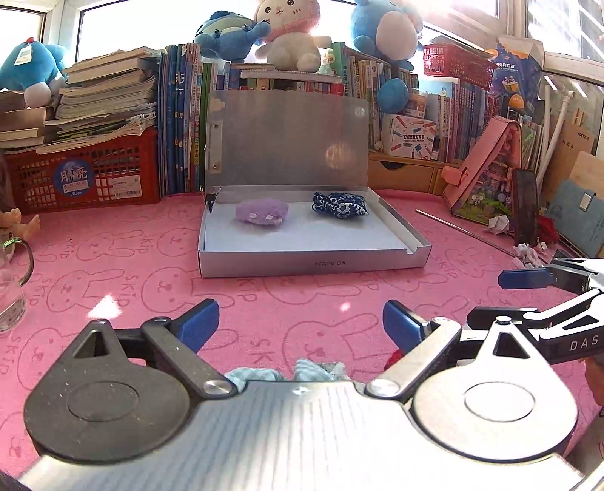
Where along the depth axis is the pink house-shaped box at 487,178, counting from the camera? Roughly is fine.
20 inches
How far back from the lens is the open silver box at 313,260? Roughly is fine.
13 inches
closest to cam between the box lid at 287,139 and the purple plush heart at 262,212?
the purple plush heart
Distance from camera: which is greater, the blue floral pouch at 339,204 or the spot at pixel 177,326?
the blue floral pouch at 339,204
